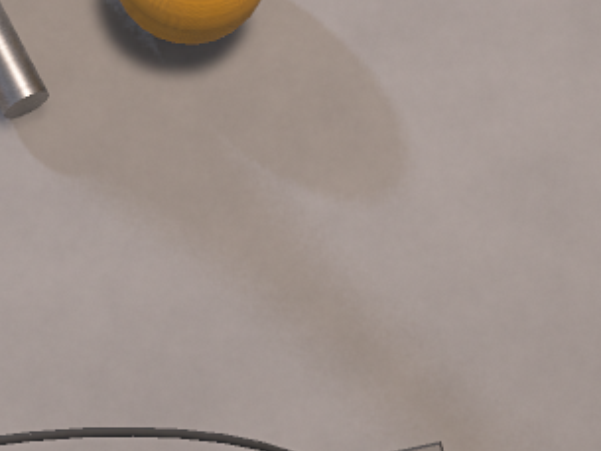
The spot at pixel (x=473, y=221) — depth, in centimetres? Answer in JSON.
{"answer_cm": 147}
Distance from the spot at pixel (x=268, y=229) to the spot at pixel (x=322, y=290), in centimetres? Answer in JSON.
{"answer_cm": 4}
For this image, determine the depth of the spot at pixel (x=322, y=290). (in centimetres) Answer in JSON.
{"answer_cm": 145}
